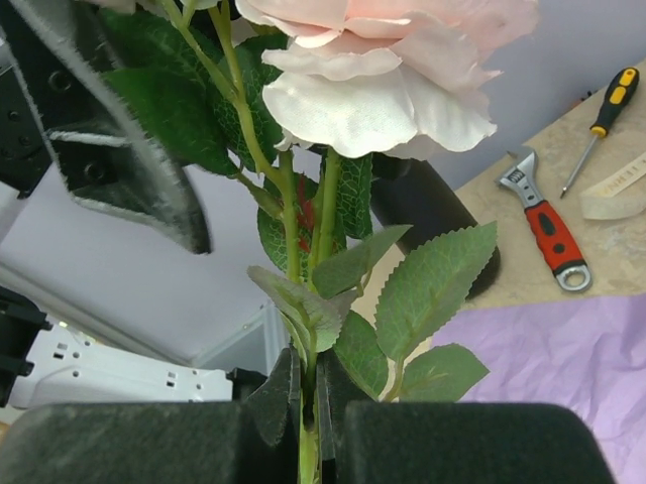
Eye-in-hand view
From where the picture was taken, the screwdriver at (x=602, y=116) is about 0.556 m away.
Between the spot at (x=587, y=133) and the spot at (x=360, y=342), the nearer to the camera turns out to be the spot at (x=360, y=342).
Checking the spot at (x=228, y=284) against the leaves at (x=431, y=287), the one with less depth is the leaves at (x=431, y=287).
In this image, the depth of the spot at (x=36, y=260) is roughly 0.669 m.
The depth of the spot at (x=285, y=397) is 0.092 m.
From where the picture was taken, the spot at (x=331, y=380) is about 0.105 m away.
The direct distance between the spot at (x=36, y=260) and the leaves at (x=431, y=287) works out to 0.718 m.
